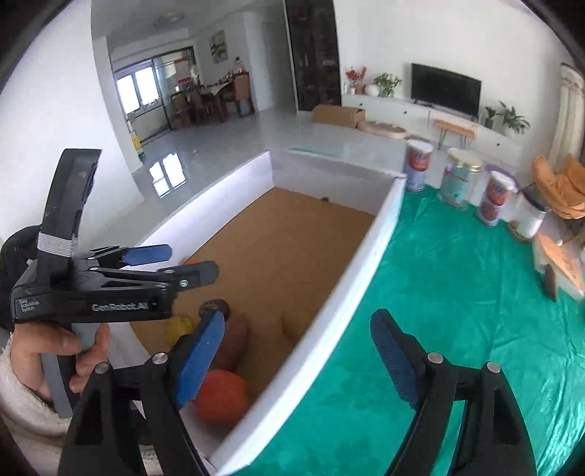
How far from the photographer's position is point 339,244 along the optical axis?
1.235 ft

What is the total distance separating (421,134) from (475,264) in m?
2.571

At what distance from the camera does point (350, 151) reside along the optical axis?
6.582 feet

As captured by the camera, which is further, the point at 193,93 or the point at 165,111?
the point at 165,111

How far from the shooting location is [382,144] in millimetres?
2061

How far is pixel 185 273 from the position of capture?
13.8 centimetres

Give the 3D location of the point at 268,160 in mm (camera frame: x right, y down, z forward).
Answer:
(-63, -203, 473)

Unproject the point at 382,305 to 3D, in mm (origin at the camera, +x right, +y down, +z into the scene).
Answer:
(124, 76, 298)

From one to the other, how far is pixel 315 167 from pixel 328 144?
2.010 m

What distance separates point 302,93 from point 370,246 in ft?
11.570

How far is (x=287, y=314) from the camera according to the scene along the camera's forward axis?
0.298 m

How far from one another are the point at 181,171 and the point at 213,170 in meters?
0.493

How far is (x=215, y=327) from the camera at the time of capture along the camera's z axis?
0.103 m

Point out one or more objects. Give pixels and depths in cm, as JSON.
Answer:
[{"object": "green cloth", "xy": [457, 293], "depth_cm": 28.7}]

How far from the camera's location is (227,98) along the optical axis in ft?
10.957

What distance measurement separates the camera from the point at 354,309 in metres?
0.299

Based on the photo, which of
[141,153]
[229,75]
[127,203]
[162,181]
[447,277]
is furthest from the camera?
[229,75]

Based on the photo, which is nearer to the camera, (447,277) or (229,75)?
(447,277)
